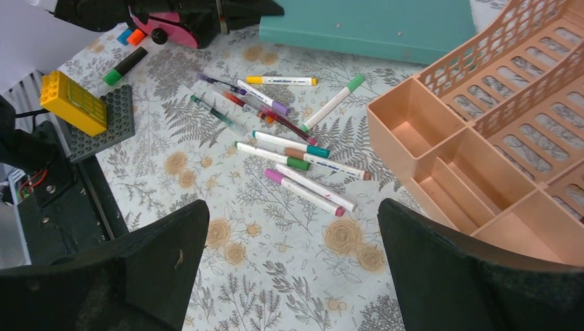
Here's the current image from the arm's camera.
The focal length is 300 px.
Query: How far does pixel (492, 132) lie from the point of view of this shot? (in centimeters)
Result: approx. 35 centimeters
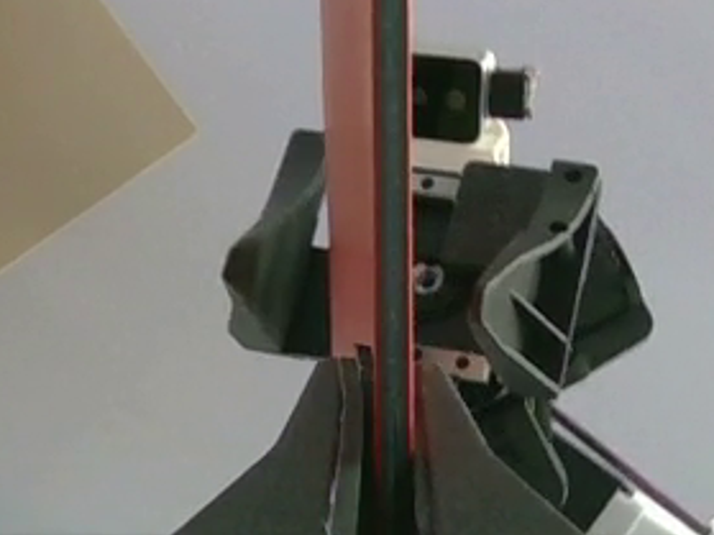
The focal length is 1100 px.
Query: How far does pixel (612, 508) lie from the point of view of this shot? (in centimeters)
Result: approx. 52 centimeters
